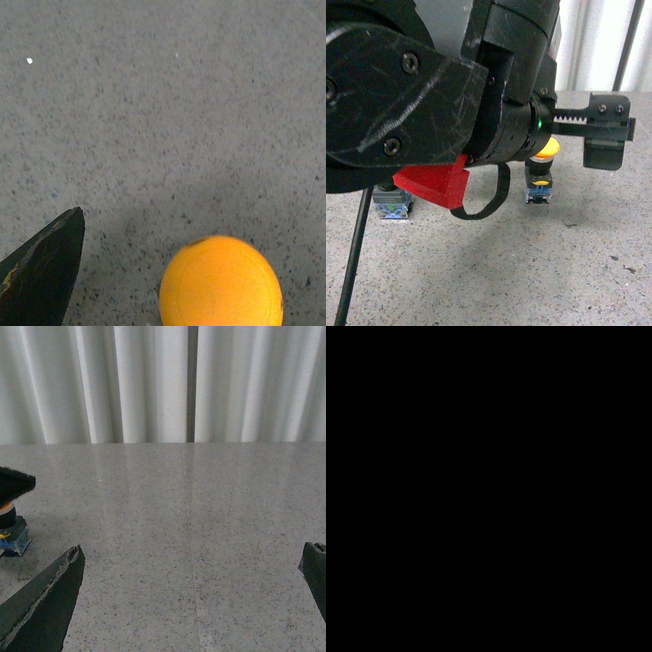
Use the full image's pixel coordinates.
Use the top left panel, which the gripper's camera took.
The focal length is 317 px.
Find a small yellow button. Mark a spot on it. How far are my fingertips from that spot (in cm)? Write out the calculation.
Where the fingertips would meet: at (210, 215), depth ≈ 10.2 cm
Small yellow button: at (221, 284), depth ≈ 9.0 cm
Ahead = object depth - fingertip depth = 9.0 - 10.2 = -1.2 cm
Right of the fingertips ≈ 0.2 cm
Down from the fingertips ≈ 1.8 cm
Straight-line distance = √(ahead² + right² + down²) = √((-1.2)² + 0.2² + 1.8²) = 2.2 cm
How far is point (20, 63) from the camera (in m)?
0.24
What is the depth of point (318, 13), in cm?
33.3
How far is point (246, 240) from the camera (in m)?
0.18
